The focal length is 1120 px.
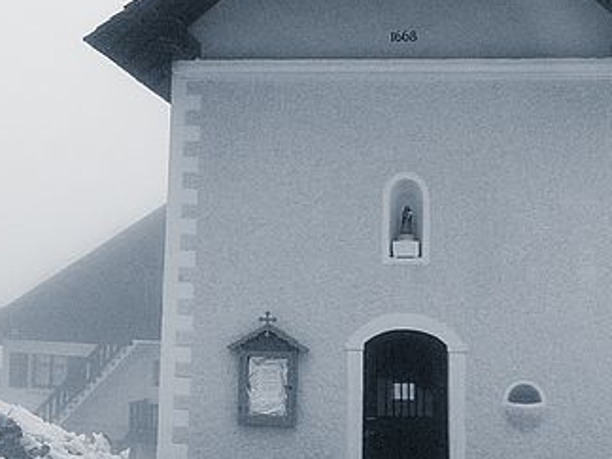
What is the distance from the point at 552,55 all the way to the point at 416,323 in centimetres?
292

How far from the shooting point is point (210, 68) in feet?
36.5

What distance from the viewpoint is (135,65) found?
39.5ft

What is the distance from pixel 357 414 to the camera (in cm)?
1089

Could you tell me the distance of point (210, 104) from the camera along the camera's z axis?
1117cm

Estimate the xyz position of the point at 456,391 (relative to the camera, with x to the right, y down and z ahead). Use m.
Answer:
(1.40, 1.51, 10.83)

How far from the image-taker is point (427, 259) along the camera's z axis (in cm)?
1091

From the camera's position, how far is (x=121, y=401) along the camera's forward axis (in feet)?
82.7

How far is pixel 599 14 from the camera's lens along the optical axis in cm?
1099

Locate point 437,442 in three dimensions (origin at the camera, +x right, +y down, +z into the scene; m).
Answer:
(1.28, 2.08, 11.38)

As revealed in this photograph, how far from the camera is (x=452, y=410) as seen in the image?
10.8m

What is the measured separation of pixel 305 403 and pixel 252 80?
318 cm

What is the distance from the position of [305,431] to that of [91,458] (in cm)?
559

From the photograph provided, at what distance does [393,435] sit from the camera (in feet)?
37.4

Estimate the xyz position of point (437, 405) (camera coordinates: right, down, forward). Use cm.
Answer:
(128, 171, 1136)

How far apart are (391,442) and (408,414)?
324 mm

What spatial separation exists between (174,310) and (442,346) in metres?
2.64
